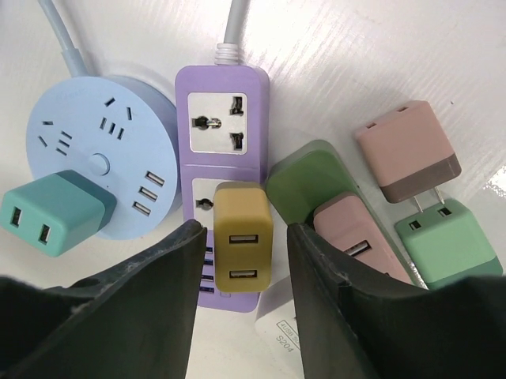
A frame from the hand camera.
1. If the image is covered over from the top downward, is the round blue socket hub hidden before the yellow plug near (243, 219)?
yes
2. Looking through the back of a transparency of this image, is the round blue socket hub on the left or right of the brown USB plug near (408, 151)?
right
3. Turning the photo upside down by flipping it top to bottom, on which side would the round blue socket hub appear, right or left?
left
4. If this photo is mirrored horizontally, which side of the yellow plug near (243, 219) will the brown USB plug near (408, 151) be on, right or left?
left
